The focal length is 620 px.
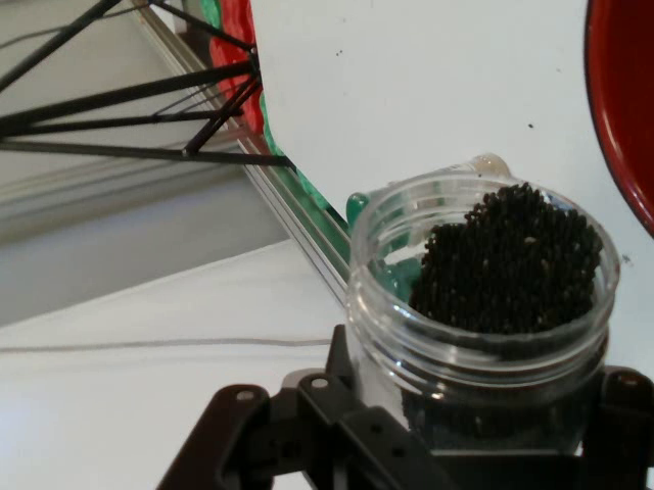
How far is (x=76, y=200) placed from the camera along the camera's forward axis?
3.761 ft

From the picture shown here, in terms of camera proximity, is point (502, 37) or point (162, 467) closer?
point (502, 37)

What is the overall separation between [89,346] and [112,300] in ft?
0.318

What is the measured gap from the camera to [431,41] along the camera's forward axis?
0.436 metres

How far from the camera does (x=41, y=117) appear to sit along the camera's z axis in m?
0.889

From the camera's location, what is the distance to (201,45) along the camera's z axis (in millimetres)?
1734

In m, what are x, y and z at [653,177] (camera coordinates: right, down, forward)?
(0.122, -0.026, 0.233)

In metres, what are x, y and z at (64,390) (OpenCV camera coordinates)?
(-0.345, 0.191, 0.823)

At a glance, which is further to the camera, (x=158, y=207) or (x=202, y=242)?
(x=158, y=207)

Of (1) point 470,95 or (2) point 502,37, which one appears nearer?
(2) point 502,37

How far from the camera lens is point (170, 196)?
119.7 centimetres

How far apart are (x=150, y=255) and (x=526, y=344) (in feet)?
3.233

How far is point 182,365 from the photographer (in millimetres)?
844

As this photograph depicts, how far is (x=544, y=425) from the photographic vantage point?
0.132 m

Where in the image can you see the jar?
(481, 296)

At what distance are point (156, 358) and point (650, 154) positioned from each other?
2.437ft

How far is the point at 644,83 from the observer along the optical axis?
23.2 centimetres

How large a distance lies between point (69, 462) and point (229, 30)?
0.767 m
